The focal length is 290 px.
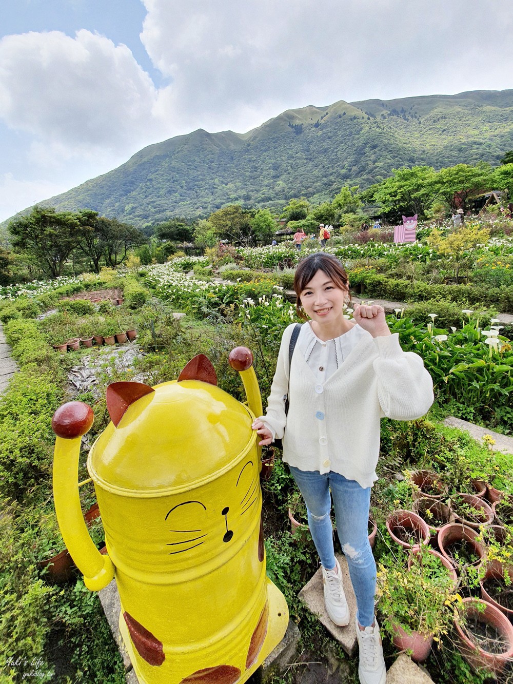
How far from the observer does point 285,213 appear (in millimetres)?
41312

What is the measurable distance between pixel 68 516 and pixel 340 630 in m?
1.48

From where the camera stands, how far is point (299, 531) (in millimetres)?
1787

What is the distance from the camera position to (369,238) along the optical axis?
1605 centimetres

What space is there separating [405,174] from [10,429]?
33.8m

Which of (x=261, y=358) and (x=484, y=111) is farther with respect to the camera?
(x=484, y=111)

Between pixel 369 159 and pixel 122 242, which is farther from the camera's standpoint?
pixel 369 159

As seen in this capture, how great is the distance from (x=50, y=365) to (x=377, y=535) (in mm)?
4592

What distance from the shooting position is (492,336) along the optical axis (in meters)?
2.94

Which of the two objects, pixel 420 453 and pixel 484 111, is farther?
pixel 484 111

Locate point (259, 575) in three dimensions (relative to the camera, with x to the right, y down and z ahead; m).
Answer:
(0.01, 0.91, 1.15)

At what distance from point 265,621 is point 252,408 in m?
0.95

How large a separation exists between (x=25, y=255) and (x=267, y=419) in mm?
26933

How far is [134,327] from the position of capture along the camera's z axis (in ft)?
21.5

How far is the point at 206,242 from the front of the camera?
29344 mm

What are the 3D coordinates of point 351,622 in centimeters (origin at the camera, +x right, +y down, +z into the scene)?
(48, 141, 148)

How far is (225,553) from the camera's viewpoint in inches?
36.6

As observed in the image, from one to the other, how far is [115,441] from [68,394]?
3359mm

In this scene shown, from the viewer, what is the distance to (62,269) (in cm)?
2366

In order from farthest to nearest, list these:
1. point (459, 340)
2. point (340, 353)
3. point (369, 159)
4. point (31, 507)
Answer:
point (369, 159) > point (459, 340) > point (31, 507) > point (340, 353)

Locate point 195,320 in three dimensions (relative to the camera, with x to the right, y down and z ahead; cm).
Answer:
(-143, -49, 688)

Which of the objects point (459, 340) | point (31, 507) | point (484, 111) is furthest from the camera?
point (484, 111)

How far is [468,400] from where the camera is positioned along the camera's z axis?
9.97 feet
